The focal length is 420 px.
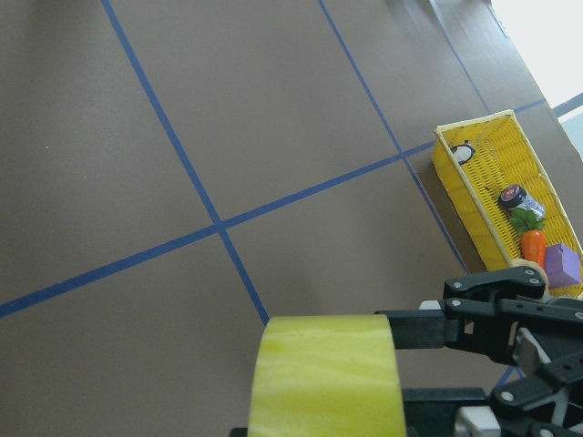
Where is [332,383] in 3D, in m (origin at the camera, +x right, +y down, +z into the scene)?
(0.014, 0.056, 0.144)

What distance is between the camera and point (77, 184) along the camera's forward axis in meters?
0.414

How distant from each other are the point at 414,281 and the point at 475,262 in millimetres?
166

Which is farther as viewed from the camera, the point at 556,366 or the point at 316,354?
the point at 556,366

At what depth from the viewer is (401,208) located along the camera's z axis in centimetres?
68.0

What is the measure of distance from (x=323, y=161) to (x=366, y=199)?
8.9cm

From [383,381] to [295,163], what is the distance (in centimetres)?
46.3

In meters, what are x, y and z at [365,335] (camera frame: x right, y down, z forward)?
(0.028, 0.044, 0.162)

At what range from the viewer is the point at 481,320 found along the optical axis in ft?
0.774

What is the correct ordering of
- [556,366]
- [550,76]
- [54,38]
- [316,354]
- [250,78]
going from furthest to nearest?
[550,76], [250,78], [54,38], [556,366], [316,354]

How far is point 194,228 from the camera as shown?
467mm

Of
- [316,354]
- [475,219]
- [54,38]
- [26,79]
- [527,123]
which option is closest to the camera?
[316,354]

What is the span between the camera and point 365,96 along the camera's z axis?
2.413 ft

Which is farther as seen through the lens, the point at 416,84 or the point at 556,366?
the point at 416,84

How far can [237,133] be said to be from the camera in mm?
548

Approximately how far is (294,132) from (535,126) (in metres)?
0.826

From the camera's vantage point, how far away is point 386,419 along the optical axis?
5.35 inches

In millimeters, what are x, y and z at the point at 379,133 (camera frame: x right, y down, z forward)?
(150, -148, 720)

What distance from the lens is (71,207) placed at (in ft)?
1.325

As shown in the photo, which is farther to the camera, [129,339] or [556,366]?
[129,339]

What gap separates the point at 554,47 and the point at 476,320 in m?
1.577

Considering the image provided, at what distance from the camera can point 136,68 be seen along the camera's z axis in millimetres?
497

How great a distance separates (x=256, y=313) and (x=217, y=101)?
275mm
